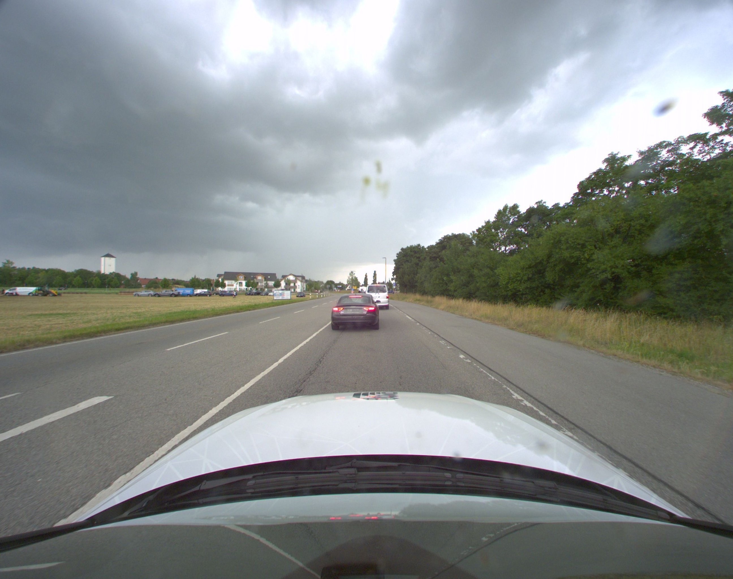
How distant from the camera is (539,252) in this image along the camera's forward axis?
19571 mm

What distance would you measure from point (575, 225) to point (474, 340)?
13.9m

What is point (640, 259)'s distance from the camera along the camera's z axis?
1273cm

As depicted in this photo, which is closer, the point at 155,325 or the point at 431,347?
the point at 431,347

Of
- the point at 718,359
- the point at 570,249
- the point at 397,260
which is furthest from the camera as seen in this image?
the point at 397,260

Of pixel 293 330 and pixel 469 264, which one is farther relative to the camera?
pixel 469 264

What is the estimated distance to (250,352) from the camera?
678 cm

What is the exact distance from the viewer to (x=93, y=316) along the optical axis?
959 inches

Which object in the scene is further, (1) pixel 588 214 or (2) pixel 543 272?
(2) pixel 543 272

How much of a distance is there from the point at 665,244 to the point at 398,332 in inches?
493

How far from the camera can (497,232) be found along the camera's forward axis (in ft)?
128

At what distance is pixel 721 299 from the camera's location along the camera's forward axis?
1042cm

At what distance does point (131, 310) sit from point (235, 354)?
34.6m

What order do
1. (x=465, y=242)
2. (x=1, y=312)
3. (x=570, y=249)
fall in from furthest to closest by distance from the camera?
(x=465, y=242) > (x=1, y=312) > (x=570, y=249)

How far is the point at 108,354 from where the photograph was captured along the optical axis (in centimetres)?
685

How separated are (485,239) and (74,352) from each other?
37764 millimetres

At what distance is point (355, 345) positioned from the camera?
762cm

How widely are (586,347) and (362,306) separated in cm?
694

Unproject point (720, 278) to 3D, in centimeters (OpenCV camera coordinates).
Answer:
(1351, -35, 1063)

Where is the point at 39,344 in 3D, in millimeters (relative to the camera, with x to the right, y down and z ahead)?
(-9865, 1649, 8142)

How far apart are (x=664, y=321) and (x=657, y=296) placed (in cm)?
265

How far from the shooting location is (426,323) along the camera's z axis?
12478mm

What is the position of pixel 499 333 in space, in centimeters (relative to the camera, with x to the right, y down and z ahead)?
(466, 164, 998)
